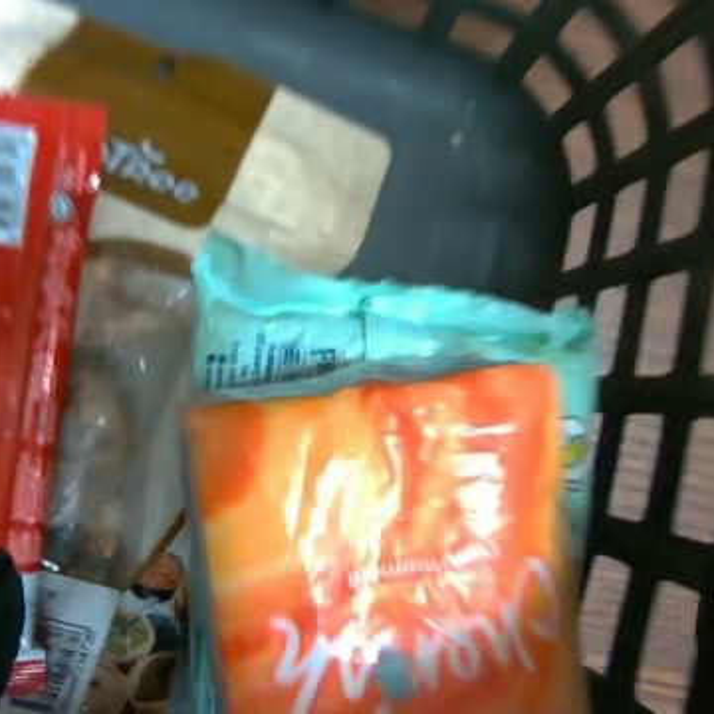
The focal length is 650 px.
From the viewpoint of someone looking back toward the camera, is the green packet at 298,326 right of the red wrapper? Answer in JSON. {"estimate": "no"}
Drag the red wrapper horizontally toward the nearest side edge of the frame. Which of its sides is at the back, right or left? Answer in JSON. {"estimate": "right"}
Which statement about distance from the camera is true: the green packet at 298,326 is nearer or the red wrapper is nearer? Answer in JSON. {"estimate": "the green packet is nearer"}
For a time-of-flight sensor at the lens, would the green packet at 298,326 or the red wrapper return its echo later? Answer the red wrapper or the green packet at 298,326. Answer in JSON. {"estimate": "the red wrapper"}
